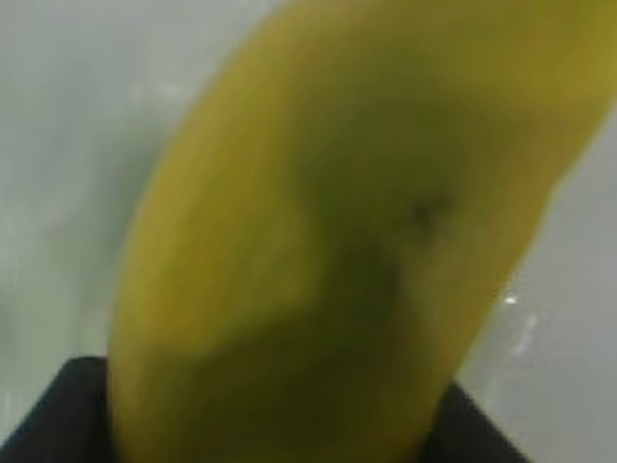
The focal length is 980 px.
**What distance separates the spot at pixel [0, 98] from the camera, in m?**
approximately 0.193 meters

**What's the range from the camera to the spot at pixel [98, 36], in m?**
approximately 0.195 meters

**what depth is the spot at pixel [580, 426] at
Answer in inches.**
approximately 9.6 inches

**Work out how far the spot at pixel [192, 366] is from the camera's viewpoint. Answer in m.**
approximately 0.091 meters

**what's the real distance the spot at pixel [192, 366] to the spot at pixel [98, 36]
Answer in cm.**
approximately 12.1 centimeters

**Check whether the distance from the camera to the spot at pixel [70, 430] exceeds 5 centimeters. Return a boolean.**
true

